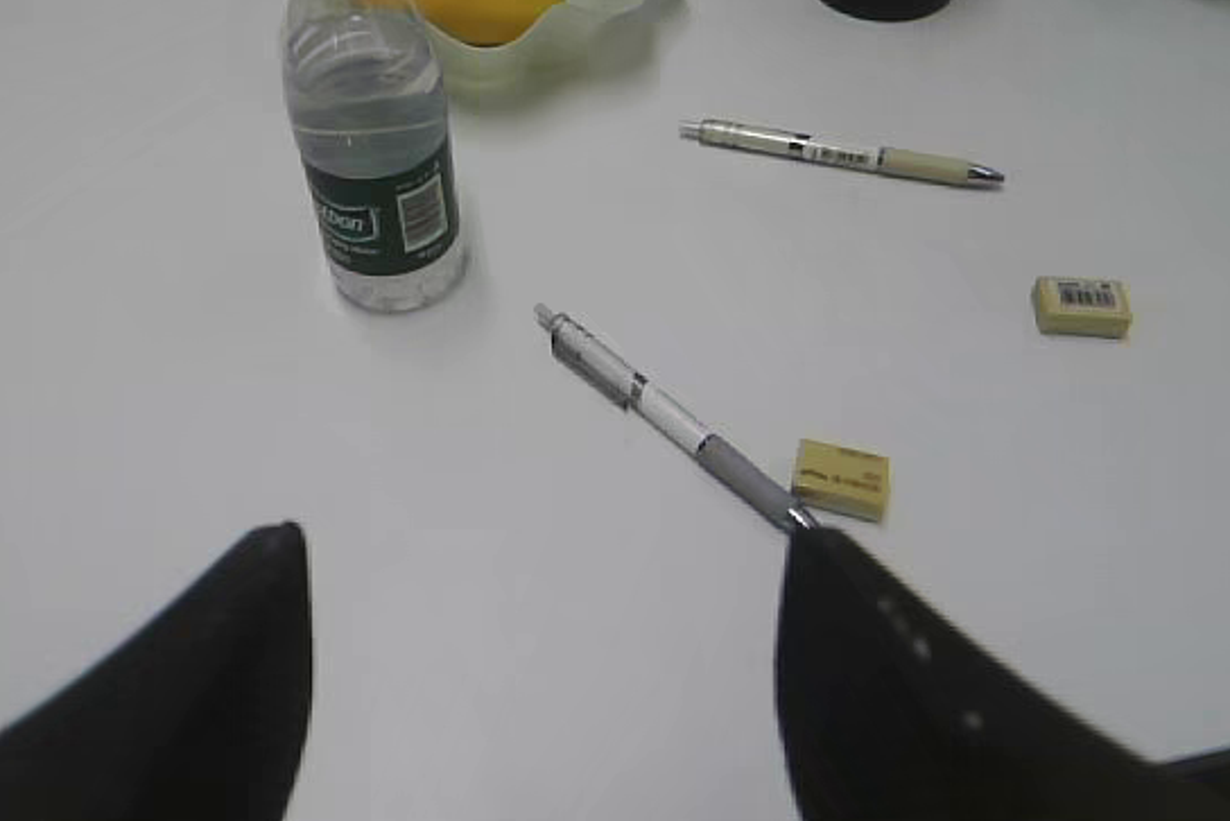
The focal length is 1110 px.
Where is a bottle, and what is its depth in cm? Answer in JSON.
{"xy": [362, 71], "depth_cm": 38.1}
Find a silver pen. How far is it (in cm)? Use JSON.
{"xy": [729, 134], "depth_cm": 53.0}
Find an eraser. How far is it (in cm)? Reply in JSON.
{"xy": [835, 478], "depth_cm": 39.6}
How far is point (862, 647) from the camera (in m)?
0.09
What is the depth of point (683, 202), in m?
0.51
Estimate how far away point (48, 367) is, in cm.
45.8
